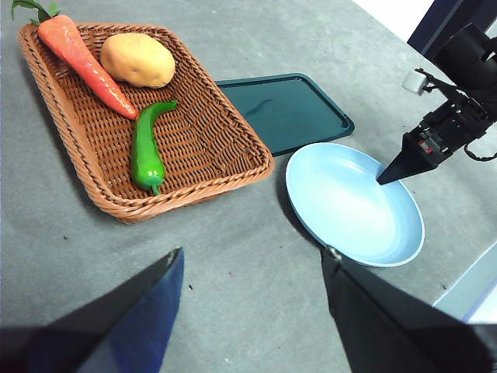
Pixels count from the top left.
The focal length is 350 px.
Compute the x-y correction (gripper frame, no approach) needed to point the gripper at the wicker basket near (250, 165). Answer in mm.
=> 5 millimeters to the left, then 46 millimeters down
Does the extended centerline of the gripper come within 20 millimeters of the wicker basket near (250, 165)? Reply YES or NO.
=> NO
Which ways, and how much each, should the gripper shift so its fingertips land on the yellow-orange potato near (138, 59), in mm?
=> 140 millimeters to the left, then 66 millimeters up, then 342 millimeters forward
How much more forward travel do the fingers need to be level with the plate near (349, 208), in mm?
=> 323 millimeters
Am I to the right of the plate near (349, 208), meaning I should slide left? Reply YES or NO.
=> NO
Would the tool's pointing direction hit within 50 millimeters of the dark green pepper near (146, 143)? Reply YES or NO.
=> NO
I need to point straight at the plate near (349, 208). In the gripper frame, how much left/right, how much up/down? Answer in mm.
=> 129 millimeters to the right, then 123 millimeters down
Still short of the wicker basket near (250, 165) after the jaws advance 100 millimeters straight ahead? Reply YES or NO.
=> YES
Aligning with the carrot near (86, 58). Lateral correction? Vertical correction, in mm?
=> 188 millimeters to the left, then 67 millimeters up
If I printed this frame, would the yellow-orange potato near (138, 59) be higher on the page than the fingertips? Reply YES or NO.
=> YES
